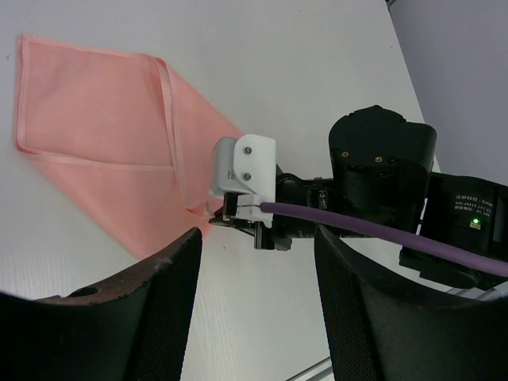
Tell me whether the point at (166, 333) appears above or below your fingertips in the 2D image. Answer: below
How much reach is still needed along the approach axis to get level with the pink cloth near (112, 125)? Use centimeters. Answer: ~25.0 cm
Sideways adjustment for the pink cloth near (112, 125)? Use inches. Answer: 7.6 in to the left
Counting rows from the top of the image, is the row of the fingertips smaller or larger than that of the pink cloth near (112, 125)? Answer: larger
